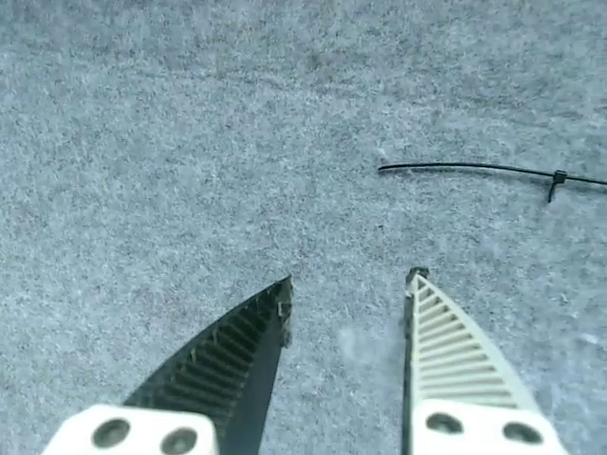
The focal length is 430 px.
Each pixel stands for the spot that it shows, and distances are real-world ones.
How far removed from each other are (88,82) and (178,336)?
0.155 metres

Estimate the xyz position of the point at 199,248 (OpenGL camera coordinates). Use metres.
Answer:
(-0.058, -0.012, -0.237)

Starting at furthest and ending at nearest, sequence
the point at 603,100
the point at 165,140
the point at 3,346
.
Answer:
the point at 3,346 → the point at 165,140 → the point at 603,100

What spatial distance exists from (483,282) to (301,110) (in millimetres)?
119

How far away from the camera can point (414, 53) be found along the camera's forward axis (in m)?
0.196

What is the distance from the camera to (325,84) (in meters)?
0.208

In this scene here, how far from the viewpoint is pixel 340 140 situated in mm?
209

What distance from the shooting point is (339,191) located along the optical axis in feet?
0.692

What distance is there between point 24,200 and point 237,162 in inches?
5.88

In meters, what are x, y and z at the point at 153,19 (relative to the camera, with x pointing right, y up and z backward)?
(-0.082, 0.112, -0.232)

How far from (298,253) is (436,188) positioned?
0.246 feet

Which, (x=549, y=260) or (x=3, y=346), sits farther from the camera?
(x=3, y=346)

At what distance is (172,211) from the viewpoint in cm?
24.0

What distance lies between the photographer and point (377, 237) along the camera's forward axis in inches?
8.16

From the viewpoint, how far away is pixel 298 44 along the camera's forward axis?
21.1cm

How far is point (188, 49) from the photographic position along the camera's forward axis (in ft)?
0.748

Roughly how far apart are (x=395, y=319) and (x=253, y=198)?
0.309ft

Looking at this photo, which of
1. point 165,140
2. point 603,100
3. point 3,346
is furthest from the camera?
point 3,346

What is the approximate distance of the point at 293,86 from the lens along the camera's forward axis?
8.39 inches

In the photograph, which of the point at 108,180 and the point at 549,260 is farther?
the point at 108,180

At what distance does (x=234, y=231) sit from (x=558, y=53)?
17.0 centimetres

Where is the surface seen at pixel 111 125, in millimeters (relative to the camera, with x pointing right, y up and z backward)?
(-110, 58, -247)

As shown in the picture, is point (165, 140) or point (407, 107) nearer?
point (407, 107)
